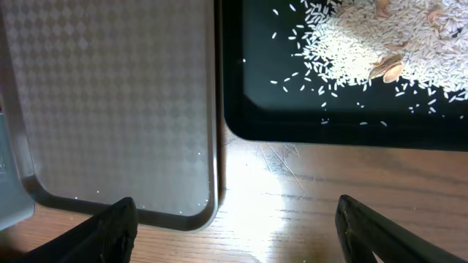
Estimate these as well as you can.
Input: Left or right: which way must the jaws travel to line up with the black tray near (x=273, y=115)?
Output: right
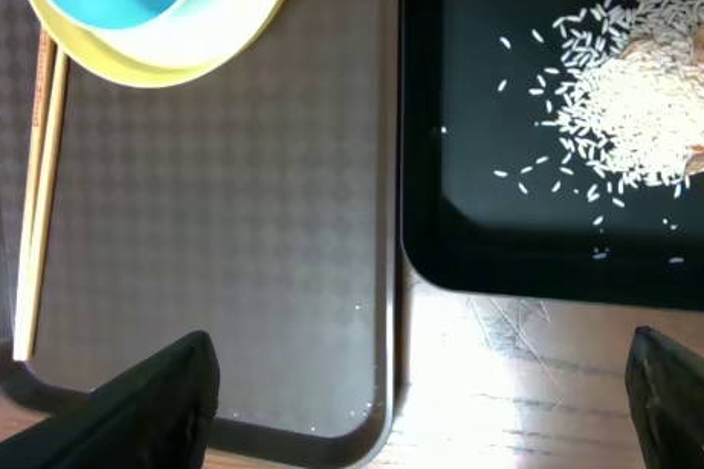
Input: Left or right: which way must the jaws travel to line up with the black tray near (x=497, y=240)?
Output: right
